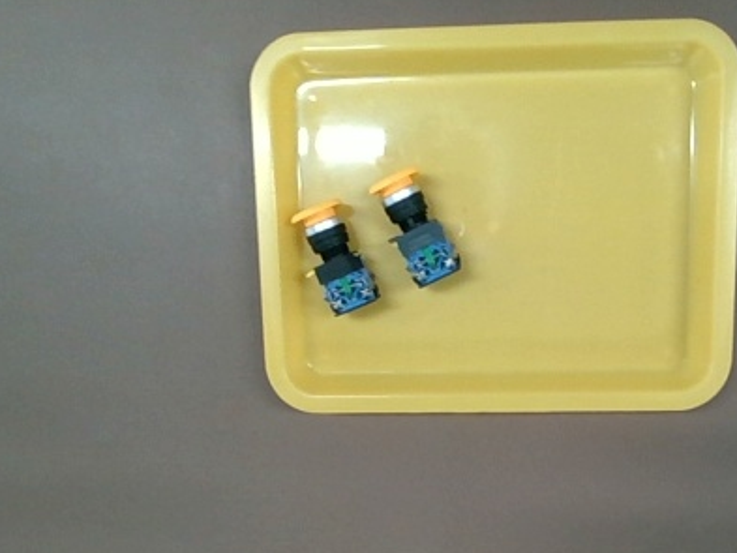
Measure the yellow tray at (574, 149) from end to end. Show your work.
True size: about 33.4 cm
Edges: (256, 219), (735, 214)
Apparent size = sqrt((735 - 256)^2 + (219 - 214)^2) = 479 px
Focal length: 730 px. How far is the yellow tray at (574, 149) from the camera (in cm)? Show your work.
Depth = focal length * true size / apparent size = 730 * 33.4 / 479 = 50.9 cm
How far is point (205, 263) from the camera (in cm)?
55.0
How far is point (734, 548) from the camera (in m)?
0.555
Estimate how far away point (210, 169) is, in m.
0.539
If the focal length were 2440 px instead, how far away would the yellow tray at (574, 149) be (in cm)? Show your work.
Depth = focal length * true size / apparent size = 2440 * 33.4 / 479 = 170.1 cm
